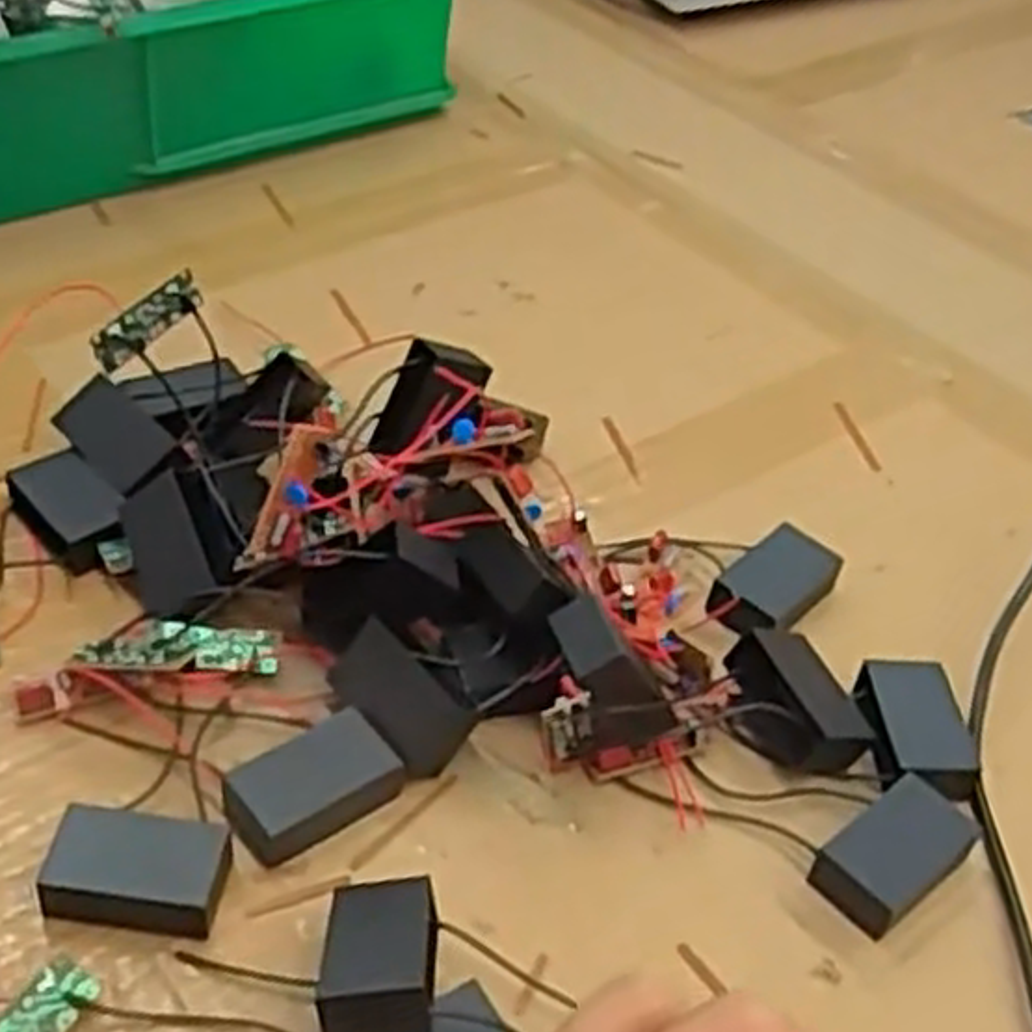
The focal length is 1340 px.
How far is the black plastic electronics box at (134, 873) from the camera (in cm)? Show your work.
Edge pixels: (44, 857), (224, 884)
Actual size ≈ 5.3 cm
Apparent size = √((224 − 44)² + (884 − 857)²) = 182 px
Distance = focal length × actual size ÷ apparent size = 1340 × 5.3 ÷ 182 = 39.0 cm
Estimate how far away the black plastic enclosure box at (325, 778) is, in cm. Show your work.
Edge pixels: (233, 833), (391, 747)
Actual size ≈ 5.6 cm
Apparent size = √((391 − 233)² + (833 − 747)²) = 180 px
Distance = focal length × actual size ÷ apparent size = 1340 × 5.6 ÷ 180 = 41.7 cm
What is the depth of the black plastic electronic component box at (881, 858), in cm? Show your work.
Edge pixels: (835, 908), (950, 800)
Actual size ≈ 5.0 cm
Apparent size = √((950 − 835)² + (908 − 800)²) = 158 px
Distance = focal length × actual size ÷ apparent size = 1340 × 5.0 ÷ 158 = 42.4 cm
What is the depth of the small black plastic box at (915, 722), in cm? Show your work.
Edge pixels: (909, 660), (955, 802)
Actual size ≈ 5.1 cm
Apparent size = √((955 − 909)² + (802 − 660)²) = 149 px
Distance = focal length × actual size ÷ apparent size = 1340 × 5.1 ÷ 149 = 45.9 cm
